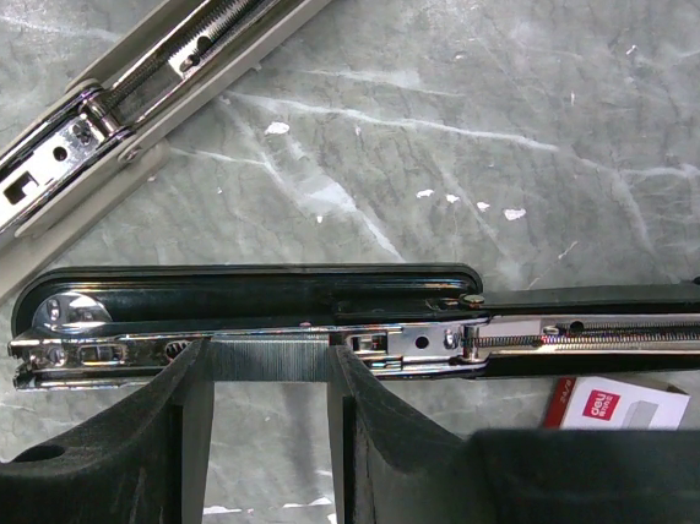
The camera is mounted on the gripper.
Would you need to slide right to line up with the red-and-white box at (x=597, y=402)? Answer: Yes
